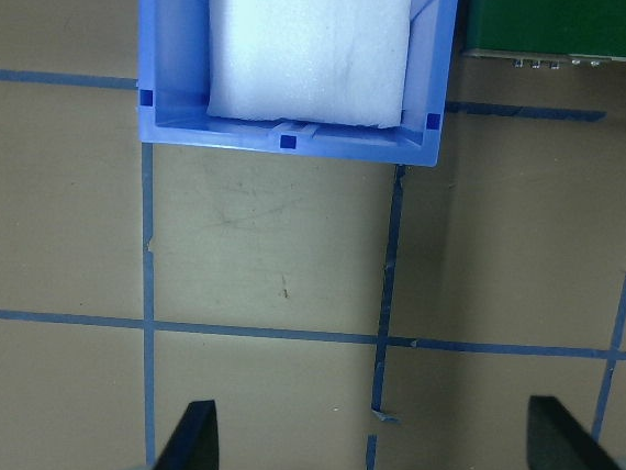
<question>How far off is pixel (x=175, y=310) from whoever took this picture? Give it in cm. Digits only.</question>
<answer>51.4</answer>
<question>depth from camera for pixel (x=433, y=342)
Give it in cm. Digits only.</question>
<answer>51.4</answer>
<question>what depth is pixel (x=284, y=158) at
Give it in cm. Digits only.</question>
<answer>47.1</answer>
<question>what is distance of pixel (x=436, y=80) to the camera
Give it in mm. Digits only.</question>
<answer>327</answer>
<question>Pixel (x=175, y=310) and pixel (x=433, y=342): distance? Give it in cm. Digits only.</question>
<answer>26.2</answer>
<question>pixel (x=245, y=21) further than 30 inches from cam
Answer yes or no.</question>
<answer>no</answer>
